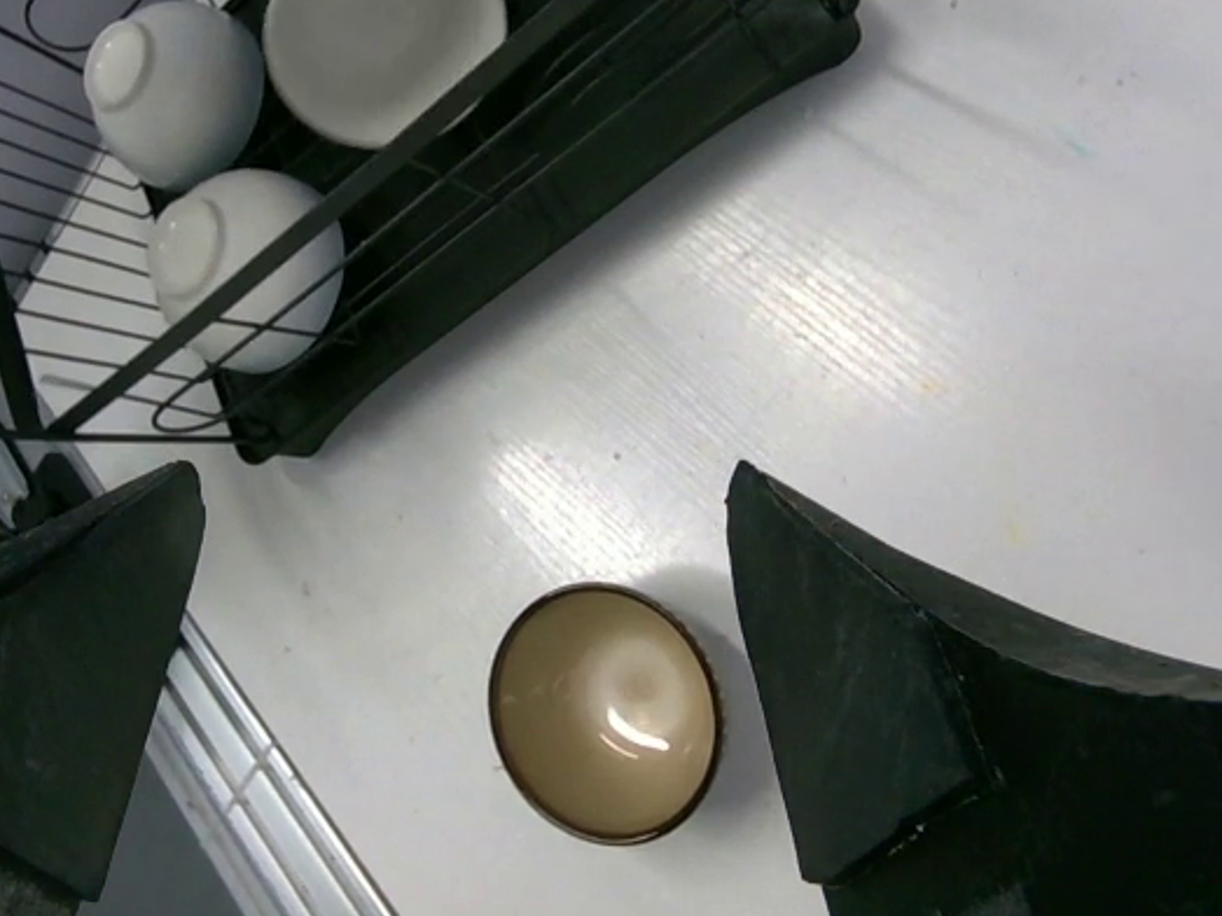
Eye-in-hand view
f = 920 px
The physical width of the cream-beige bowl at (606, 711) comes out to 111 mm.
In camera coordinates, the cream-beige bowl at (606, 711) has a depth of 454 mm.
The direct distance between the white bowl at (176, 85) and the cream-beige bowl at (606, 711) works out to 418 mm.
